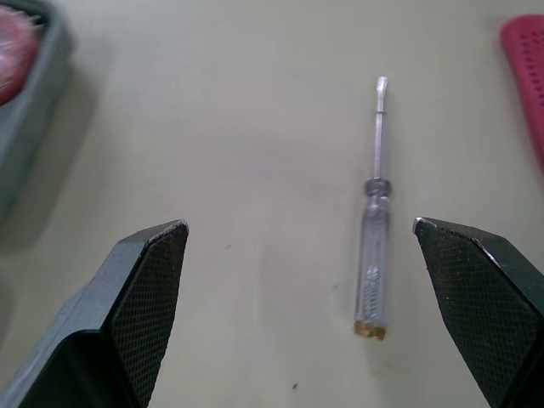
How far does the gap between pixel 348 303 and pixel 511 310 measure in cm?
8.2

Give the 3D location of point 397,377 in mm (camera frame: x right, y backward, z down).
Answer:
(48, -129, 68)

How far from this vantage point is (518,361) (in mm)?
60

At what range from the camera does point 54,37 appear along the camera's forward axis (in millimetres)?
162

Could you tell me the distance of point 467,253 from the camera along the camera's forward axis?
7.6cm

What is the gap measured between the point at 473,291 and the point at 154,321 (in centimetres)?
7.1

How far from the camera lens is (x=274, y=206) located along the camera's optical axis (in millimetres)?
152

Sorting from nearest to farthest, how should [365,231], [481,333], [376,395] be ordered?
1. [481,333]
2. [376,395]
3. [365,231]

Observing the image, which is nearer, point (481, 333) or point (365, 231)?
point (481, 333)

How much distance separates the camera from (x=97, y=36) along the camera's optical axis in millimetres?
175

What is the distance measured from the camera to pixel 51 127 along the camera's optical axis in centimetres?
15.6

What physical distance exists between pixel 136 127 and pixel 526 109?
0.638ft

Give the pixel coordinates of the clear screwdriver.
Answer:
(373,255)

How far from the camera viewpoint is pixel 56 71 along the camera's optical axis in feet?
0.54

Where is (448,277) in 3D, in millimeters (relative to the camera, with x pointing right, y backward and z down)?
(45, -84, 19)

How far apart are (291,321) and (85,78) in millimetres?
154

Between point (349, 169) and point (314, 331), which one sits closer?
point (314, 331)

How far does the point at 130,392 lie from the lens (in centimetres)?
6.2
